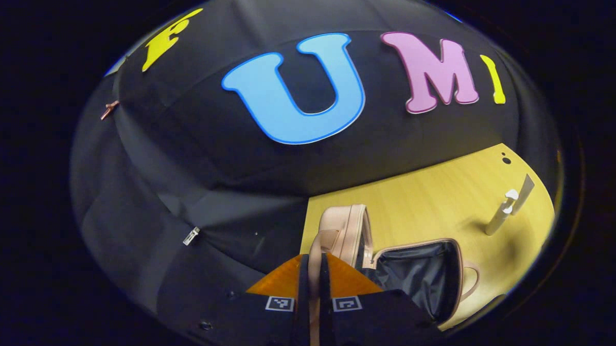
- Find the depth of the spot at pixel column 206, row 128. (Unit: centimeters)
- 42.6 centimeters or so.
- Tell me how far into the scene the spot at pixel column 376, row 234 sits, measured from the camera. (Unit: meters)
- 0.463 meters from the camera.
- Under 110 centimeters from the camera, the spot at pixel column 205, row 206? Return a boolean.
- True
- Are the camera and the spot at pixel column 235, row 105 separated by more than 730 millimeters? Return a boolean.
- False
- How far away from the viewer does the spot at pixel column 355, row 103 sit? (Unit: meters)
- Around 0.386 meters.
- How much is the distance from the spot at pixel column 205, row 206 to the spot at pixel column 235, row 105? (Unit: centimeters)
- Estimated: 43.7 centimeters.
